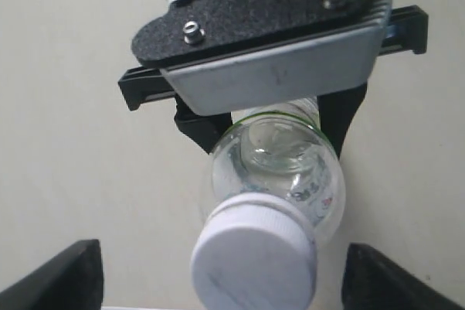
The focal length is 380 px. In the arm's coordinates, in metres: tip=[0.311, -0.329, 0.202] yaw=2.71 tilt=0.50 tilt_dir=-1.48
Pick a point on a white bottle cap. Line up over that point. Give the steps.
White bottle cap: pixel (252, 264)
Spot straight below the gripper: (228, 269)
Offset right in the picture ≈ 0.011 m
Offset up in the picture ≈ 0.004 m
Picture right, in the arm's axes = (cos(yaw), sin(yaw)) = (cos(2.71), sin(2.71)) = (-0.908, 0.418)
Picture up, in the arm's axes = (-sin(yaw), cos(yaw)) = (-0.418, -0.908)
Move = offset right × picture right + offset up × picture up = 0.011 × (-0.908, 0.418) + 0.004 × (-0.418, -0.908) = (-0.012, 0.001) m
Goal = tip + move = (0.311, -0.329) + (-0.012, 0.001) = (0.299, -0.328) m
Length of the move = √((-0.012)² + 0.001²) = 0.012 m
Already lined up (within 0.02 m)? 0.012 < 0.02, so yes
